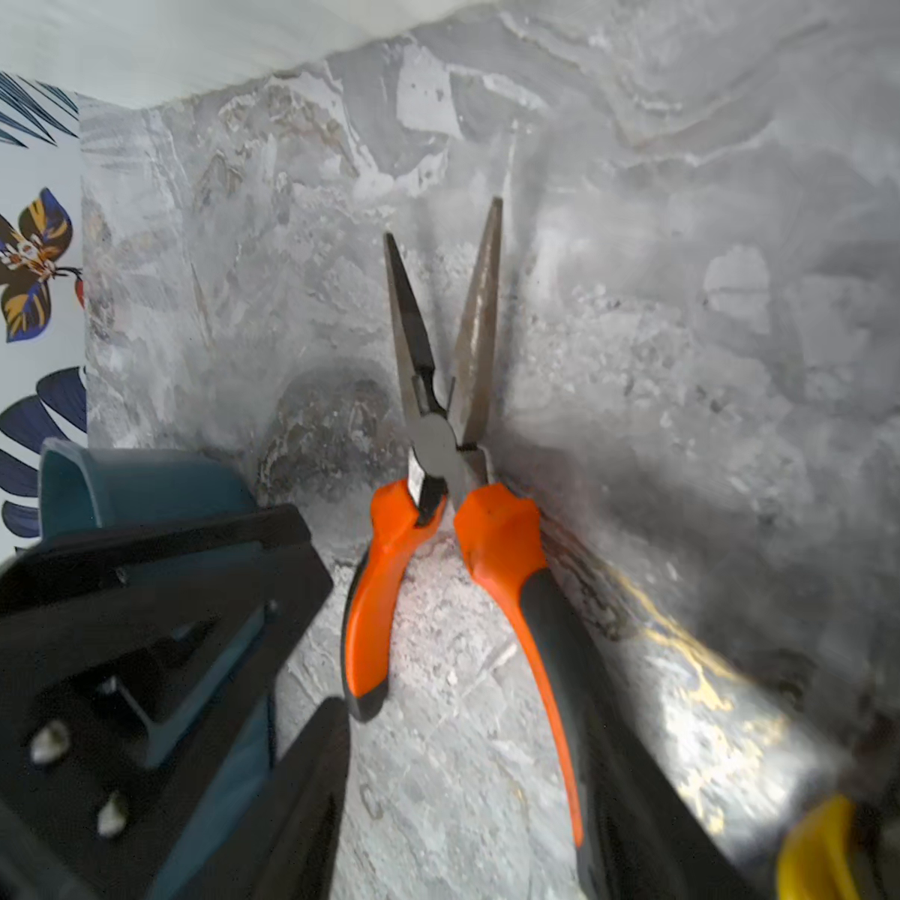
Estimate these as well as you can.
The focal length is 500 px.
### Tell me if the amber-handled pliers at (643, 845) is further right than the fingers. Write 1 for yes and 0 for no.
1

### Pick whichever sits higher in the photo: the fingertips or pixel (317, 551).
pixel (317, 551)

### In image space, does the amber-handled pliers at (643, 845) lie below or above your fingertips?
below

